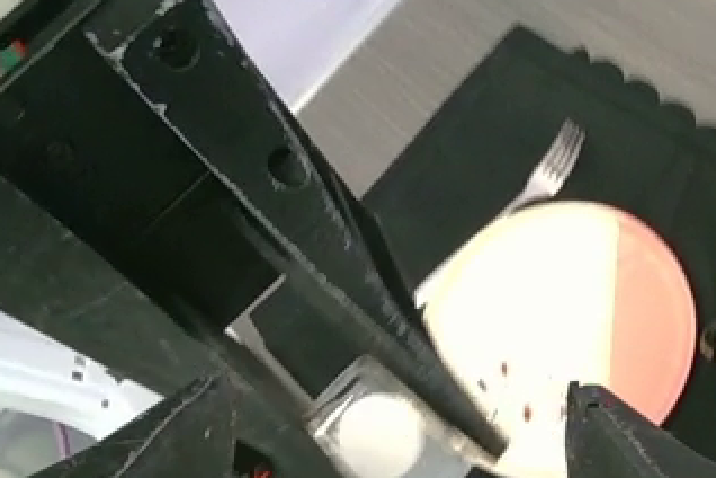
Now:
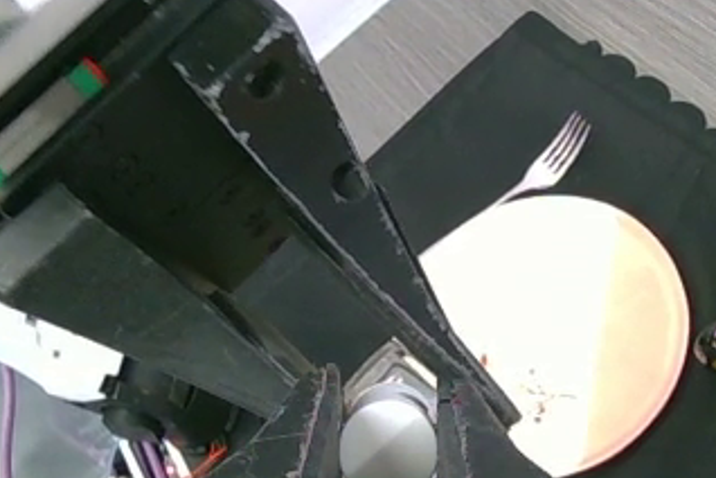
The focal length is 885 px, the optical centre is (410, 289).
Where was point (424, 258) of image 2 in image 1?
[436, 273]
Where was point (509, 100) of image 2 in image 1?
[505, 113]
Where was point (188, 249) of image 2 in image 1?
moved
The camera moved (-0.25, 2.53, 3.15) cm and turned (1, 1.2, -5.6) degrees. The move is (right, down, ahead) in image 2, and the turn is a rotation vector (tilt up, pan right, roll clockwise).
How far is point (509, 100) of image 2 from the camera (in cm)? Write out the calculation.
Same point in image 1: (505, 113)
Lens distortion: small
Corrected for the turn = (505, 113) rotated by (-1, -1.2, 5.6) degrees = (502, 138)
Shift in y = 138 - 100 = 38 px
Pixels from centre = 138 - 289 = -151 px
Depth = (focal length * move down - pixels from centre * move ahead) / shift = (885 * 2.53 - (-151) * 3.15) / 38 = (2239.05 - (-475.65)) / 38 = 2714.7 / 38 = 71.4 cm
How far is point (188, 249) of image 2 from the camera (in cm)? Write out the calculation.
Same point in image 1: it moved, so can't triangulate
Estimated depth: about 20.2 cm
